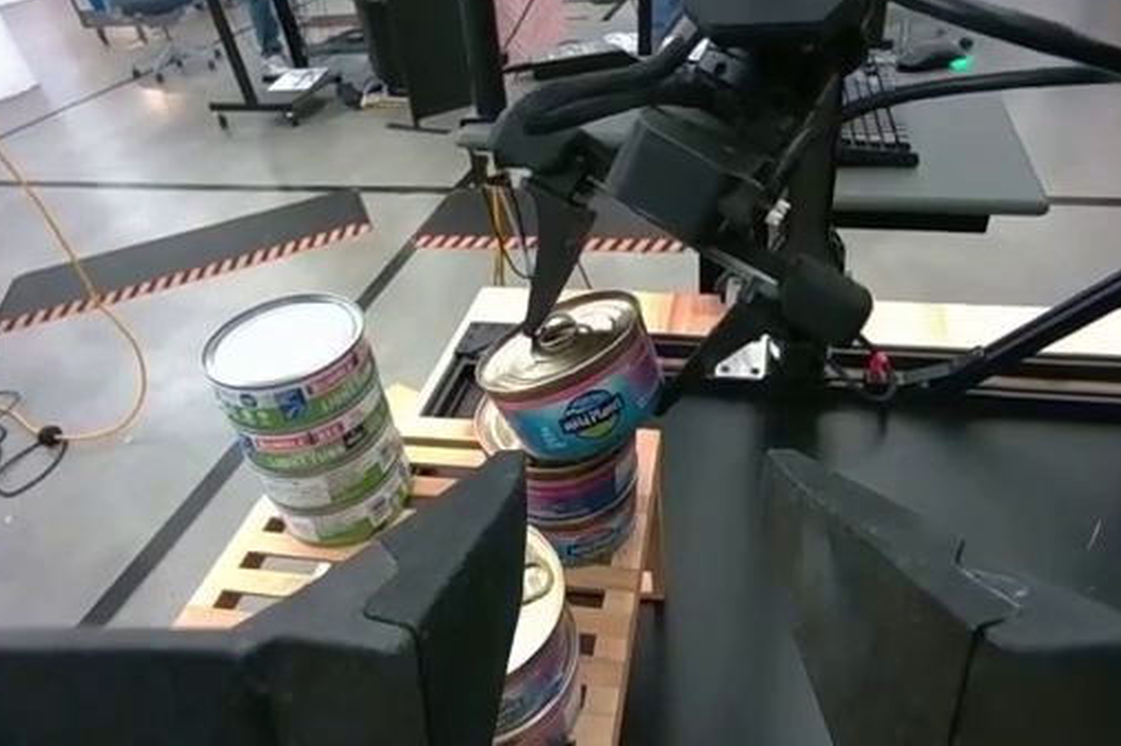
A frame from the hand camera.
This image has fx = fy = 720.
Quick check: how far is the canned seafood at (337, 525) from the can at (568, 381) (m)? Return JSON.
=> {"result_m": 0.183}
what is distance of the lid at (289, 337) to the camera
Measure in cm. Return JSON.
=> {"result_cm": 38.8}
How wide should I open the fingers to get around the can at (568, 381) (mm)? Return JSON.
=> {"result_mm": 80}
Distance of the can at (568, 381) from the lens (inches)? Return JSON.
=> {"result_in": 13.1}
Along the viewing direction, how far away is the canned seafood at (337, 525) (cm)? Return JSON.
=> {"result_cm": 41.9}
